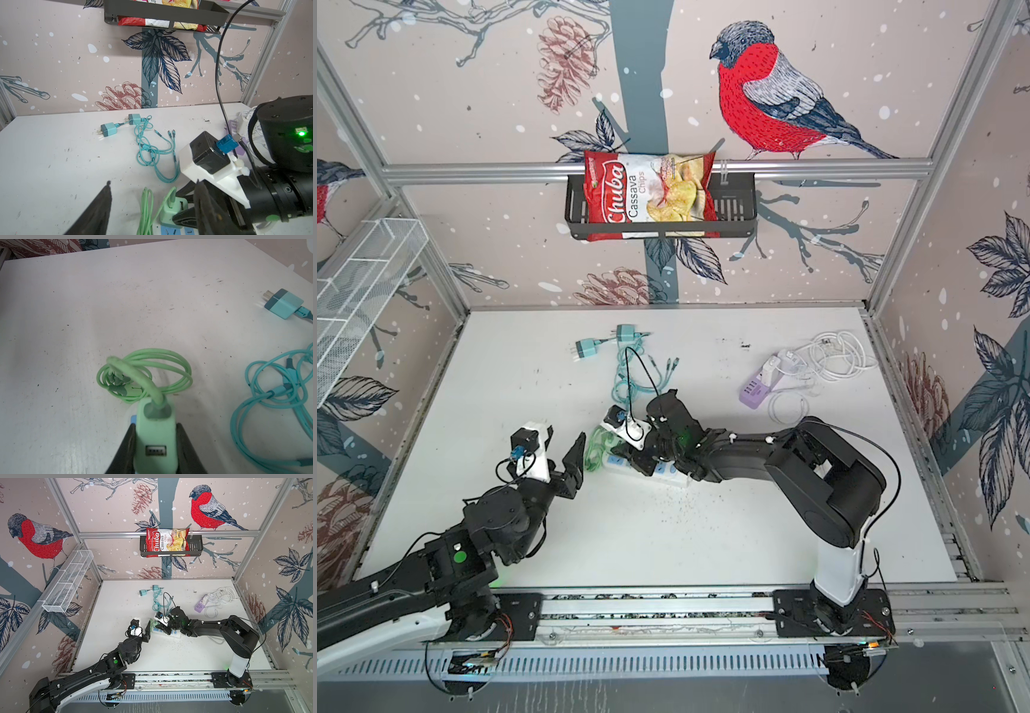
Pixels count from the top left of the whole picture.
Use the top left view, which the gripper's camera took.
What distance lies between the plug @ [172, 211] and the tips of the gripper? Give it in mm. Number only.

141

